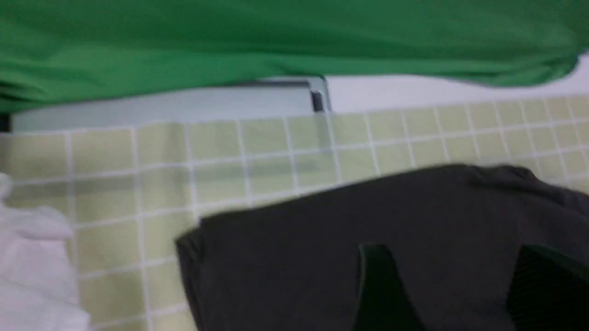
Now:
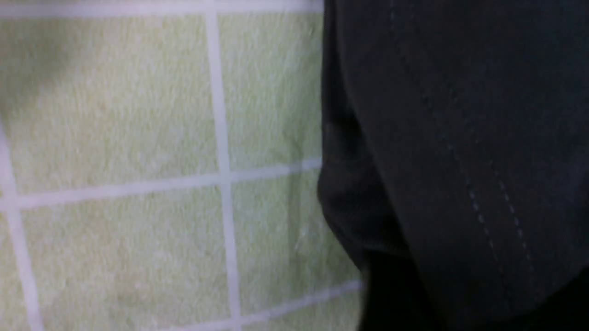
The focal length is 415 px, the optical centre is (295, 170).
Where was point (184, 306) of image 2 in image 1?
out of view
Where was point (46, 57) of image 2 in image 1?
out of view
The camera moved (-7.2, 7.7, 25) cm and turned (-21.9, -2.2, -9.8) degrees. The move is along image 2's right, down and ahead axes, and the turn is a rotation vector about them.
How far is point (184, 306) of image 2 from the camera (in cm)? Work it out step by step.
Match in image 1: out of view, so can't triangulate
Depth ~ 11.1 cm
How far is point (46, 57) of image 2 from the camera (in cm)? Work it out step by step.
Match in image 1: out of view, so can't triangulate
Depth ~ 8.9 cm
